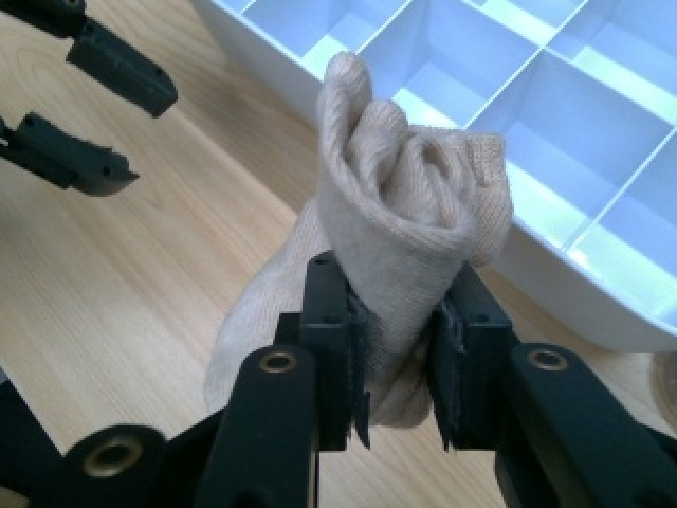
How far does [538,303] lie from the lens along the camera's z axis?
218 mm

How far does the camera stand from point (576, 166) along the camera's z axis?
0.752 feet

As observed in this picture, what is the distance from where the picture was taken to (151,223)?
0.874 feet

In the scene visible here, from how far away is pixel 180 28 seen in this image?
30.4 centimetres

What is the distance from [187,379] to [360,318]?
183 millimetres

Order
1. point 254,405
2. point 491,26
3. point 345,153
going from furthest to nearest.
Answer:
point 491,26, point 345,153, point 254,405

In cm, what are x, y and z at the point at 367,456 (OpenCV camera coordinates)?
(1.3, 9.4, 21.3)

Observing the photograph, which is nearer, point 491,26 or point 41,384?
point 491,26

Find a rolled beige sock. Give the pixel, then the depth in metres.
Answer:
(405, 223), 0.074 metres

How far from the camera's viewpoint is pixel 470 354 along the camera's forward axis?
72 mm

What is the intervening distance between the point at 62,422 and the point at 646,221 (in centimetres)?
31.0

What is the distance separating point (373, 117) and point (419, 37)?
0.181 meters

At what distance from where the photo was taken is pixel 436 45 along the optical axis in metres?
0.243

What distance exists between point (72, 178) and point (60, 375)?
0.138 m

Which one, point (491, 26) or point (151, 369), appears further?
point (151, 369)

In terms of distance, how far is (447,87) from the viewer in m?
0.253

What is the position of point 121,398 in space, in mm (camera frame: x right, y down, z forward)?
(-113, 76, 241)

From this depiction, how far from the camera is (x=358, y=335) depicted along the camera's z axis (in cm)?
8.2
